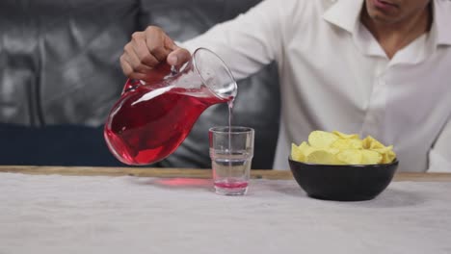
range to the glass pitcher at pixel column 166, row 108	1.6 meters
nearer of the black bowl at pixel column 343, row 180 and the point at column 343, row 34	The black bowl at pixel column 343, row 180
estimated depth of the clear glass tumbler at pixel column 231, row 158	1.6 meters
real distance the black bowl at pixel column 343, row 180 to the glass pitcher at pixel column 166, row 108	0.3 meters
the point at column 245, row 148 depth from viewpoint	1.6 meters
